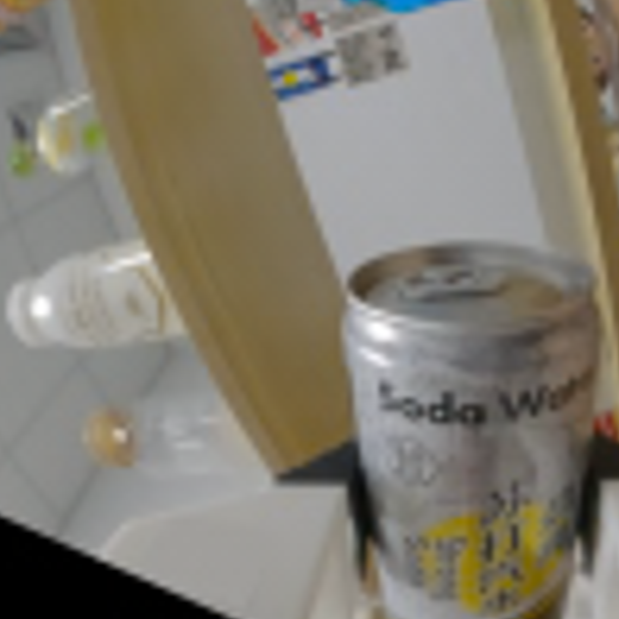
Is pixel 312,192 less than 3.4 meters away from where the picture was taken? (yes/no)
Yes.
Tell me how far it is between pixel 72,318 and pixel 609,451. Answer in m. Leave out the unit.
0.251
What distance separates pixel 558,609 from pixel 558,337? Answer in m. Leave out the unit.
0.084
If I'm looking through this camera, how far away is pixel 274,268? Answer in m. Leave out the unit.
0.316
quick q: pixel 558,609 farther from cam than pixel 72,318? (yes/no)
No.
Is pixel 558,337 further away from the camera than pixel 382,192? (yes/no)
No.
How much distance separates the camera from pixel 609,451? Answer in m. Leave out the unit.
0.113
